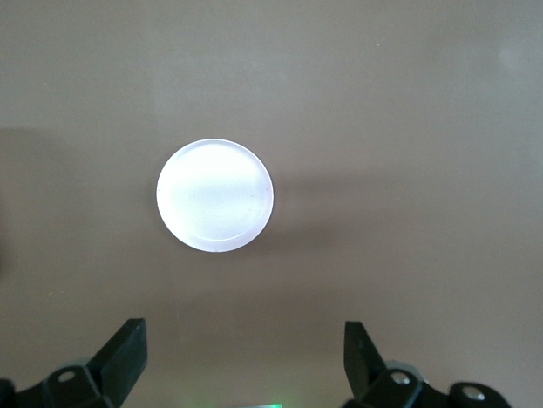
The estimated distance from the surface at (x=109, y=73) to the surface at (x=295, y=363) is 593mm.
The estimated distance from the surface at (x=209, y=227) to the surface at (x=23, y=80) is 353mm.
The estimated distance from the surface at (x=373, y=377) to the surface at (x=27, y=295) is 659mm.
The surface at (x=295, y=363) has a depth from the camera of 637mm.
The scene depth at the surface at (x=209, y=227) is 562mm.
